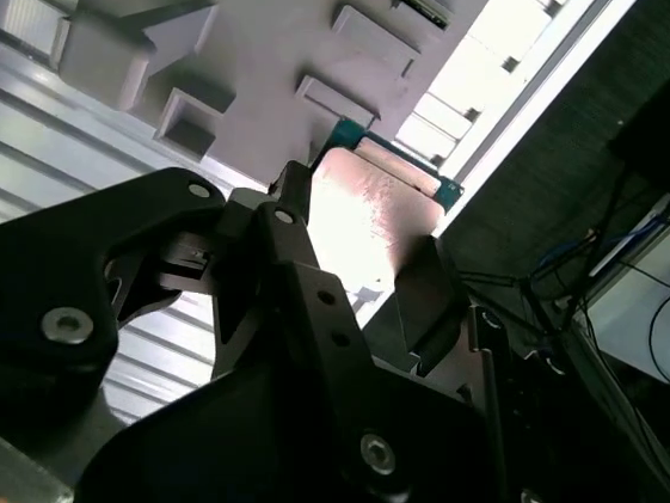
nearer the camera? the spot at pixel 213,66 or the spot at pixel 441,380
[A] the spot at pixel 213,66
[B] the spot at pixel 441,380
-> B
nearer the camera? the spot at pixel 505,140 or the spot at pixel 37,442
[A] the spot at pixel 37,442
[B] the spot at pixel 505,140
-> A
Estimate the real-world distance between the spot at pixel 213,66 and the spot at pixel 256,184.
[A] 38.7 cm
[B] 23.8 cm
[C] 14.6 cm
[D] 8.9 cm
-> D
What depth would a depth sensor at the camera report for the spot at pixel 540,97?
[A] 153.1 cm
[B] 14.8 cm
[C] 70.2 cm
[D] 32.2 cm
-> D
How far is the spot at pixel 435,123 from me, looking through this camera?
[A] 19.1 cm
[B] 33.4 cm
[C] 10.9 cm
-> B
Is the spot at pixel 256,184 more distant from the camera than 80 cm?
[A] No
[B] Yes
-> A
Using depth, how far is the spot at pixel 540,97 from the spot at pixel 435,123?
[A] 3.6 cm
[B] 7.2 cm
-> B
